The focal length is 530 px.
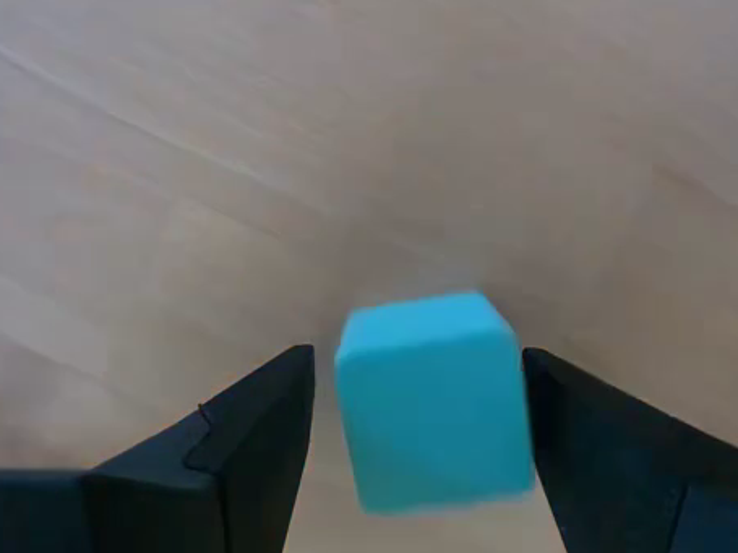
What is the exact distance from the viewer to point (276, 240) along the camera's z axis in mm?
123

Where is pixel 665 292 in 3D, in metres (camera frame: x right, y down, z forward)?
(0.067, 0.004, 0.117)

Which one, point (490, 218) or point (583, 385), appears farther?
point (490, 218)

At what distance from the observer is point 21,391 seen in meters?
0.131

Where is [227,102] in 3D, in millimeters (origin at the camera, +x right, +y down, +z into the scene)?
(-32, -40, 121)

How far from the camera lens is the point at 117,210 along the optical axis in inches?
4.91

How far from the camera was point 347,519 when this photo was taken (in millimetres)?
128

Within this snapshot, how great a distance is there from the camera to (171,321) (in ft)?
0.414

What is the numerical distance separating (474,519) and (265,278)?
77 mm

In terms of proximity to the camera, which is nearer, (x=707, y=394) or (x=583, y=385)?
(x=583, y=385)

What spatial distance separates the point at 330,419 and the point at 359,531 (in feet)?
0.096

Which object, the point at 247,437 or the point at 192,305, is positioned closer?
the point at 247,437

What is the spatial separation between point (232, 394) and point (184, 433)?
0.51 inches

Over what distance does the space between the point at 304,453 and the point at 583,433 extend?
0.157 ft

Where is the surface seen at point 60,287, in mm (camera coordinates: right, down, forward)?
(-75, 3, 128)

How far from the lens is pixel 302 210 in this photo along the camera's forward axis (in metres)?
0.122

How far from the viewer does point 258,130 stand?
121mm

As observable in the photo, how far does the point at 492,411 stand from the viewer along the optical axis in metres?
0.093

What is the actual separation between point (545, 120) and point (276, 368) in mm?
79

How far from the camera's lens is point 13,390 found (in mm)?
131

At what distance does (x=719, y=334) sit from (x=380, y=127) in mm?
90
